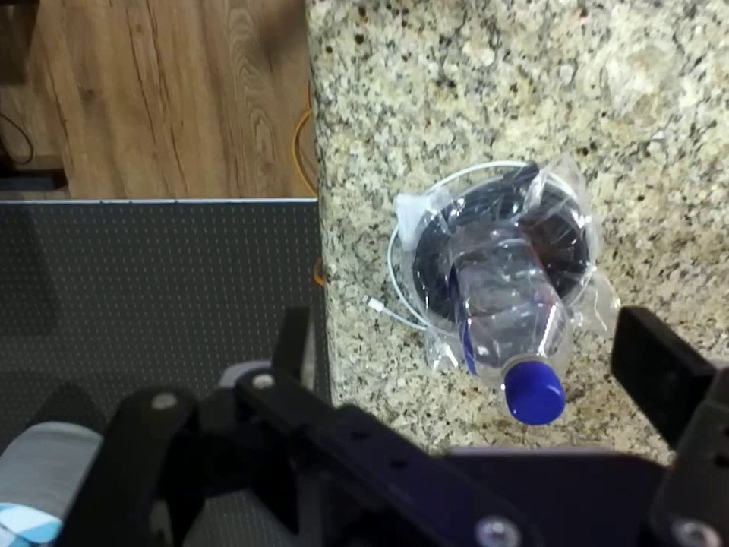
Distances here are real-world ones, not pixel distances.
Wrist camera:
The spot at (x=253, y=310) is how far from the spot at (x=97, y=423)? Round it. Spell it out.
Sixty-nine centimetres
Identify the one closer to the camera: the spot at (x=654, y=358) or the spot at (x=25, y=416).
The spot at (x=654, y=358)
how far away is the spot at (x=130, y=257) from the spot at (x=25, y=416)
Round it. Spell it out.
Seventy-three centimetres
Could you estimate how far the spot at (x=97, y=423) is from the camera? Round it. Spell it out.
One hundred seventy-four centimetres
